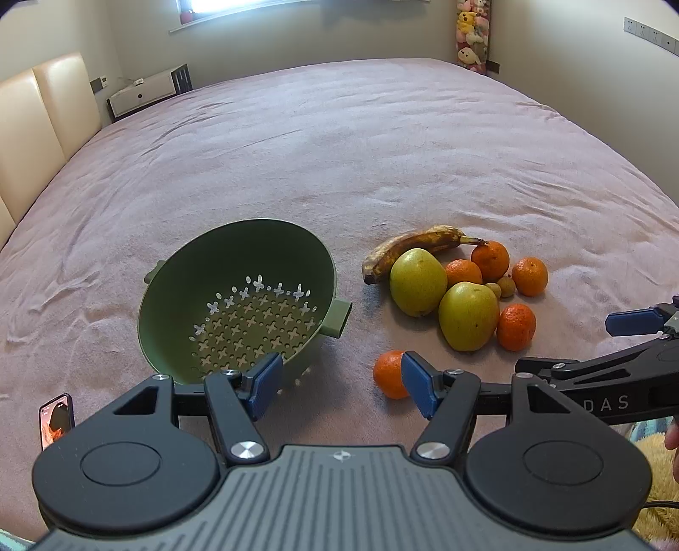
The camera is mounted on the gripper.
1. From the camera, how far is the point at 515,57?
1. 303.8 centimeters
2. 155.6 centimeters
2. 155.6 centimeters
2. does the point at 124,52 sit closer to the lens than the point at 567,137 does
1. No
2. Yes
1. No
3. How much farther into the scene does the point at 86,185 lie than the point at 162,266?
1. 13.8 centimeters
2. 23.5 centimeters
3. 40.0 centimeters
3. 40.0 centimeters
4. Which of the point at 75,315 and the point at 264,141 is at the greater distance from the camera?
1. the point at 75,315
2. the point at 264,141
2. the point at 264,141
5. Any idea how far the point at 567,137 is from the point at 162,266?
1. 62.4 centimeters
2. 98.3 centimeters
2. 98.3 centimeters
